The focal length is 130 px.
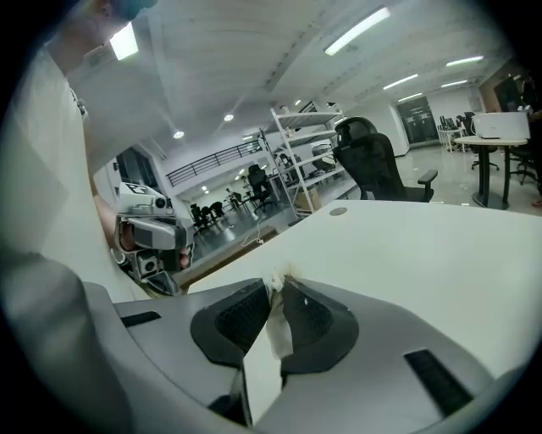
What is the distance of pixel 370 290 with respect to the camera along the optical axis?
13.2cm

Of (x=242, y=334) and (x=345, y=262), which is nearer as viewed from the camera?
(x=242, y=334)

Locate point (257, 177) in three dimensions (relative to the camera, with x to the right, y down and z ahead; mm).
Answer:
(-477, -953, 3000)

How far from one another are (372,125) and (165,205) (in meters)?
0.94

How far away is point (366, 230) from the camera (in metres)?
0.24

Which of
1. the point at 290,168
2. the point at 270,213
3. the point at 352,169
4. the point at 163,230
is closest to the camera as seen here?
the point at 163,230

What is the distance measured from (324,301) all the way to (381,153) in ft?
2.64

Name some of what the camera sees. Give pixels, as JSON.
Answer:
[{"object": "crumpled white tissue", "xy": [279, 326]}]

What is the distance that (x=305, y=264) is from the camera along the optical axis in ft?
0.79

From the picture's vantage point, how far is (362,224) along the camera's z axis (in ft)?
0.88

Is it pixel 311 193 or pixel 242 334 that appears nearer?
pixel 242 334

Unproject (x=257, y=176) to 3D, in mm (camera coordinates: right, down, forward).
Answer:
(-458, -976, 3007)

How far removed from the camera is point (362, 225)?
10.42 inches

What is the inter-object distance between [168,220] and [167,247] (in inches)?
3.56

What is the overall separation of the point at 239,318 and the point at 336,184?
12.046 ft

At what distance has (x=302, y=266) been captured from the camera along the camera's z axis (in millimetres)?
238

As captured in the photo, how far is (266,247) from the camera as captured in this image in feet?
1.22

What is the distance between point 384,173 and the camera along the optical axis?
0.59m
